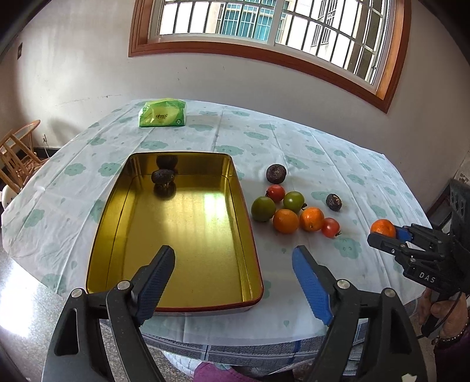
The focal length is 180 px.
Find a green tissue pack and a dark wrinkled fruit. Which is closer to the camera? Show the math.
Green tissue pack: at (167, 112), depth ~ 43.0 cm
Dark wrinkled fruit: at (276, 173), depth ~ 33.6 cm
Depths: 33.6 < 43.0
Answer: dark wrinkled fruit
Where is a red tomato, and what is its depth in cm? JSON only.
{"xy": [330, 228], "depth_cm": 25.4}
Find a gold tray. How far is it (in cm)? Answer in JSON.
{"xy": [204, 222], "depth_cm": 25.6}
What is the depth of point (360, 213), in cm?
33.2
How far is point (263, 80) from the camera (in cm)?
75.2
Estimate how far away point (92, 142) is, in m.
0.359
